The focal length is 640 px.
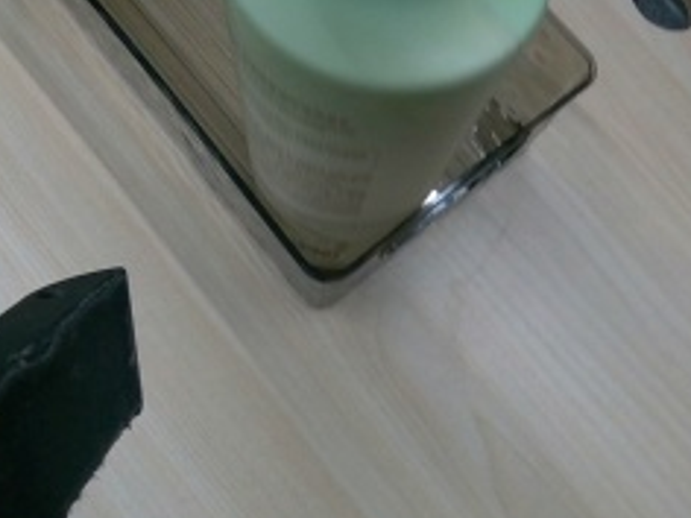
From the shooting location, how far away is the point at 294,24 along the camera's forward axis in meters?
0.136

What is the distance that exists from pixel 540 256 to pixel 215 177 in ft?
0.543

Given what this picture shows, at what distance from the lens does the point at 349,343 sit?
30.7cm

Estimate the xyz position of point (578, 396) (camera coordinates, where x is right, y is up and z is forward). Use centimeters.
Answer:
(11.5, -6.8, 30.8)

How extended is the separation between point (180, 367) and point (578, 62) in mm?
224

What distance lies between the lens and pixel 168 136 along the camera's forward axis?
0.324 metres

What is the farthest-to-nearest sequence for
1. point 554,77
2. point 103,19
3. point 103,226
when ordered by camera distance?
point 103,226 > point 554,77 > point 103,19

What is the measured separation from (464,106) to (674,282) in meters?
0.226

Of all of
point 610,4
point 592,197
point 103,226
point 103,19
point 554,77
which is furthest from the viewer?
point 610,4

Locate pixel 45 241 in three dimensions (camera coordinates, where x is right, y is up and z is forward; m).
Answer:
(-0.140, 0.008, 0.307)

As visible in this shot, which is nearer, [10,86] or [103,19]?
[103,19]

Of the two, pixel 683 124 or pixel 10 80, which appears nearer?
pixel 10 80

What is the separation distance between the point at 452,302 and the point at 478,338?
22 millimetres

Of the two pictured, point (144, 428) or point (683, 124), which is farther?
point (683, 124)

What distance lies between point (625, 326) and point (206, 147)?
0.222 meters

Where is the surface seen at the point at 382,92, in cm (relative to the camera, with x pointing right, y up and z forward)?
(0.8, 3.7, 14.0)

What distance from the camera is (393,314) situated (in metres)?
0.312

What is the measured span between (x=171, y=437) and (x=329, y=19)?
0.218m

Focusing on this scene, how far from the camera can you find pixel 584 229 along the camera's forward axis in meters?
0.327

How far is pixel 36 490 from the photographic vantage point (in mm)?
70

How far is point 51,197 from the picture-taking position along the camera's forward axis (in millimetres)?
312

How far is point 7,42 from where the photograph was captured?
33.0cm

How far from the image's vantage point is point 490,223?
325 millimetres
